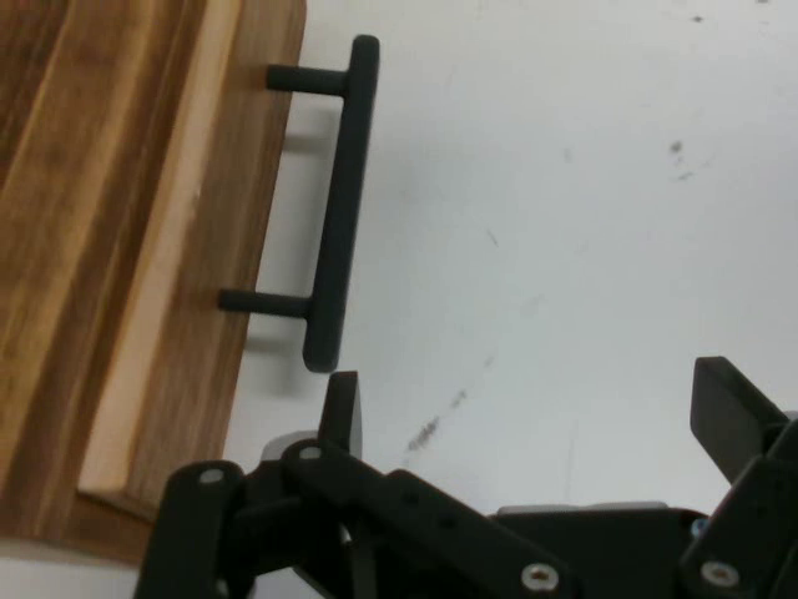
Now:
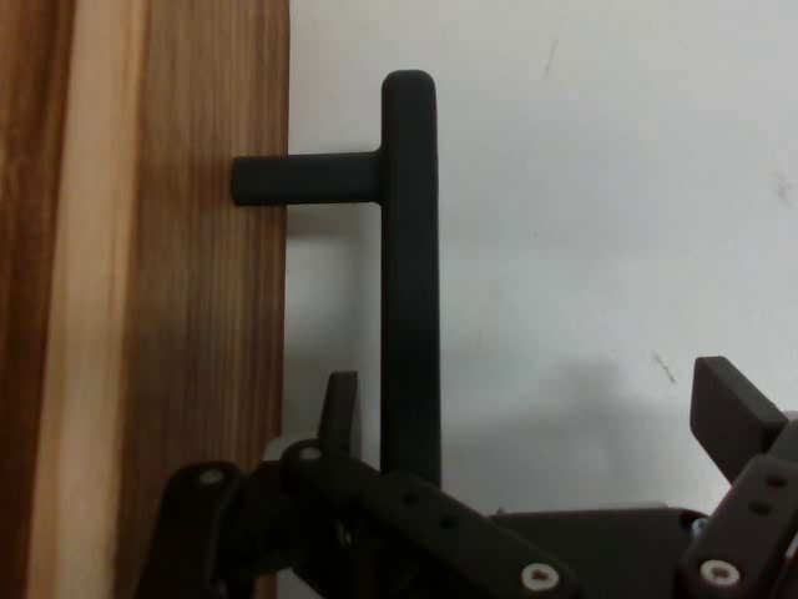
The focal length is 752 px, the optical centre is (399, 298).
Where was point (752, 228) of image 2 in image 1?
[551, 171]
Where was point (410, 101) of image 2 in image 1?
[370, 49]
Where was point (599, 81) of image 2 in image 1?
[478, 90]
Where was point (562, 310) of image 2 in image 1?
[441, 201]
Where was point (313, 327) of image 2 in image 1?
[292, 196]
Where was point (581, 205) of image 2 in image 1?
[460, 150]
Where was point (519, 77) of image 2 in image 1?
[434, 83]
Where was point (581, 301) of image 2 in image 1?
[453, 198]
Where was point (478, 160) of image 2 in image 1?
[404, 121]
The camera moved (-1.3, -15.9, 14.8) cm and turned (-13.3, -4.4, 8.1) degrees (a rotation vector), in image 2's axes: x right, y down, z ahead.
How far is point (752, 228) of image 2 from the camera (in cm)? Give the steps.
In image 1: (551, 171)
Lens distortion: small
With the camera's turn undone = (551, 171) rotated by (13.3, 4.4, -8.1) degrees = (592, -51)
Disparity in y = -51 - 228 = -279 px
Pixels from centre = -51 - 298 = -349 px
Depth = (focal length * move down - pixels from centre * move ahead) / disparity = (752 * (-15.9) - (-349) * 14.8) / (-279) = (-11956.8 - (-5165.2)) / (-279) = -6791.6 / (-279) = 24.3 cm
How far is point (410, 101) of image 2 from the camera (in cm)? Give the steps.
In image 1: (370, 49)
Lens distortion: small
With the camera's turn undone = (370, 49) rotated by (13.3, 4.4, -8.1) degrees = (376, -160)
Disparity in y = -160 - 101 = -261 px
Pixels from centre = -160 - 298 = -458 px
Depth = (focal length * move down - pixels from centre * move ahead) / disparity = (752 * (-15.9) - (-458) * 14.8) / (-261) = (-11956.8 - (-6778.4)) / (-261) = -5178.4 / (-261) = 19.8 cm
